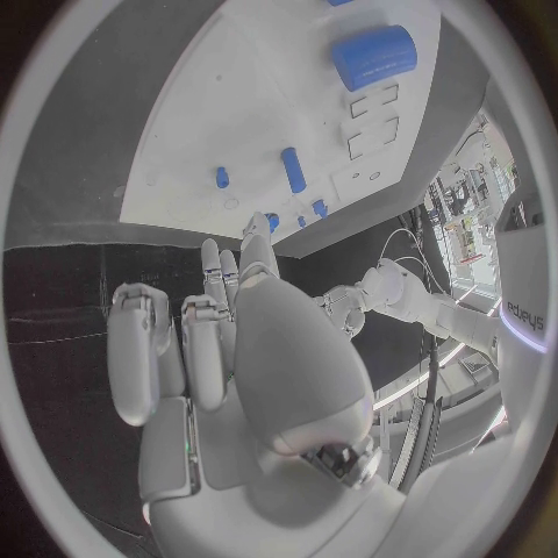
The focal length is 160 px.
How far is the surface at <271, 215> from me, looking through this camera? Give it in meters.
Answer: 0.289 m
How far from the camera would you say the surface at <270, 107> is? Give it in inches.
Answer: 4.0 in
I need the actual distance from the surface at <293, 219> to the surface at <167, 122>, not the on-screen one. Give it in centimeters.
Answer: 29.9 cm
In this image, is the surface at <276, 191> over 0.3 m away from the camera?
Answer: no
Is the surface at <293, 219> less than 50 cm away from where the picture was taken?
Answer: yes
